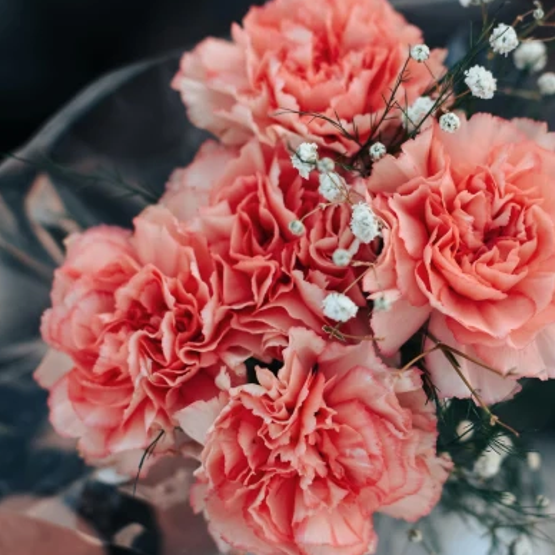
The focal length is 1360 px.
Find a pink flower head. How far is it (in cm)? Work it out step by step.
Location: (494, 252)
Endpoints: (465, 123), (514, 389)
Size in pixels = sqrt((514 - 465)**2 + (389 - 123)**2) = 270 px
Real size ~ 6.9 cm
Depth = focal length * real size / size in pixels = 1360 * 6.9 / 270 = 34.8 cm
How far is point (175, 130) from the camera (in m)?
0.49
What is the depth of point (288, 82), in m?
0.37
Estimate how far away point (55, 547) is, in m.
0.50
